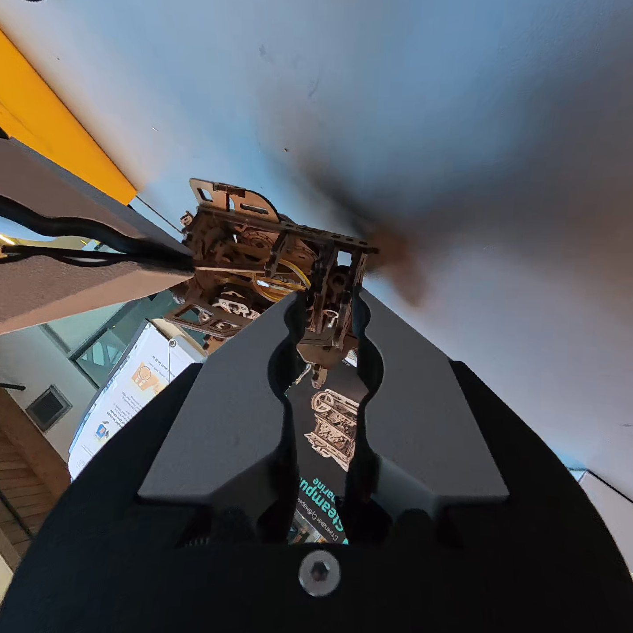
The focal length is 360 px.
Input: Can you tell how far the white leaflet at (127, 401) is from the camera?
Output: 588 millimeters
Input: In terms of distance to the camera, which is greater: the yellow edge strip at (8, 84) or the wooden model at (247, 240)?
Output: the yellow edge strip
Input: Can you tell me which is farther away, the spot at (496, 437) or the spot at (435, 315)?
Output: the spot at (435, 315)
